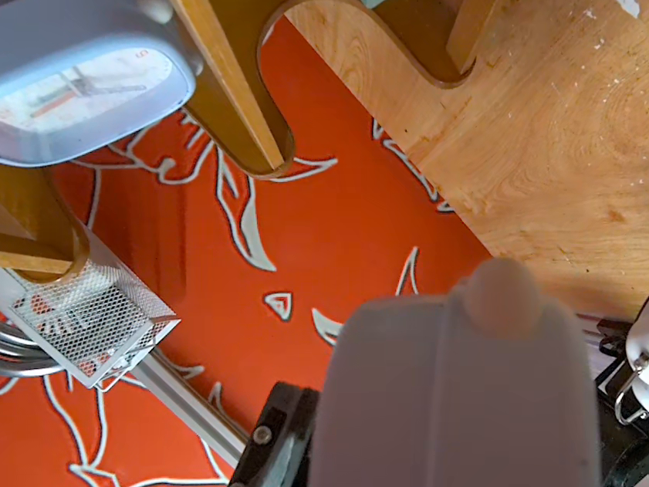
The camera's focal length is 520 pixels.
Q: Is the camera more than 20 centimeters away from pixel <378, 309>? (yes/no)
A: no
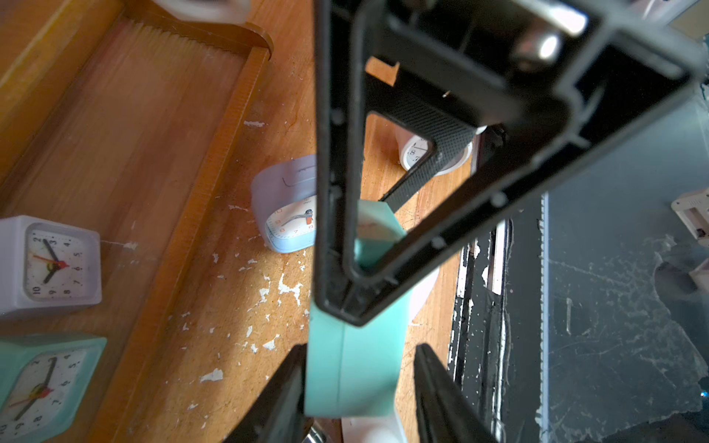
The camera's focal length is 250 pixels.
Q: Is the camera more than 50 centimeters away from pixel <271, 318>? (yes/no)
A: no
